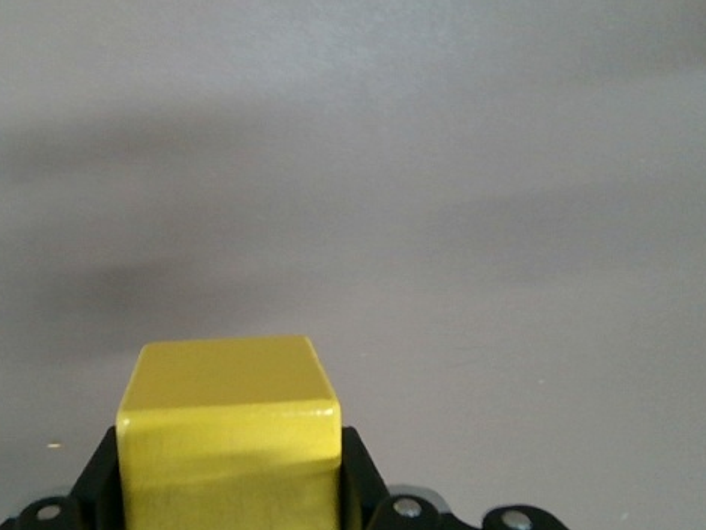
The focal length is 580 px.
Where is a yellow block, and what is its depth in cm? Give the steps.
Location: (228, 425)
Opposite edges: (121, 467), (337, 467)
Span in pixels = 337 − 121 = 216 px
Real span ≈ 4.8 cm
Depth = focal length × real span ÷ span in pixels = 580 × 4.8 ÷ 216 = 12.9 cm
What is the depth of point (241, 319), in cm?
34.9
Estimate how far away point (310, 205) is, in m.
0.33
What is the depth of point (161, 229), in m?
0.33
